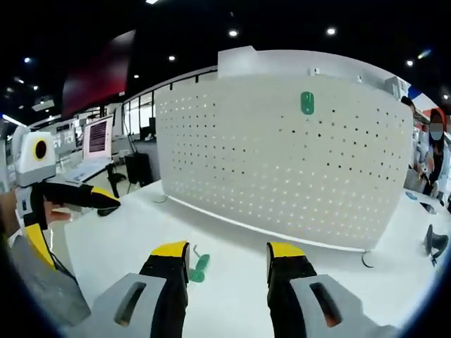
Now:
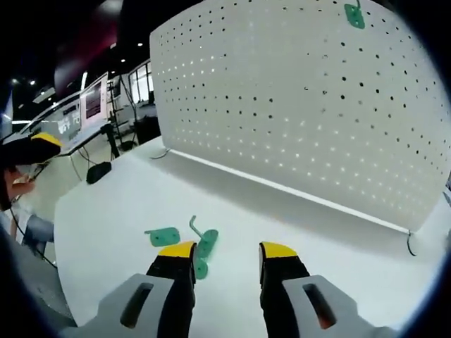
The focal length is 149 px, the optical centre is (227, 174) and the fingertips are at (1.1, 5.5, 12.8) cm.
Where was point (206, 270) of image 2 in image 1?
[202, 277]
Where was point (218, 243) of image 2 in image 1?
[210, 263]
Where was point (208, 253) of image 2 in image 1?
[204, 267]
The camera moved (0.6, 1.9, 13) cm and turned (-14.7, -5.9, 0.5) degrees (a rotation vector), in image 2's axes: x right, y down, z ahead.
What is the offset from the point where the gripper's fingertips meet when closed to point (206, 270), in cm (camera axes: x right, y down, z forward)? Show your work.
Match in image 1: (202, 277)
Lens distortion: too large to triangulate
Estimated depth: about 14.0 cm
Right of the camera: about -2.3 cm
Down from the camera: about 10.8 cm
Offset = (right, down, depth) - fingertips = (-2.3, 10.8, 14.0) - (1.1, 5.5, 12.8) = (-3.4, 5.3, 1.2) cm
Between the fingers? no
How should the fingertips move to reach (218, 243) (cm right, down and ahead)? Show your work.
Match in image 1: (210, 263)
Lens distortion: too large to triangulate
Estimated depth: about 17.9 cm
Right of the camera: about -1.2 cm
Down from the camera: about 9.0 cm
Offset = (right, down, depth) - fingertips = (-1.2, 9.0, 17.9) - (1.1, 5.5, 12.8) = (-2.3, 3.5, 5.1) cm
Between the fingers? no
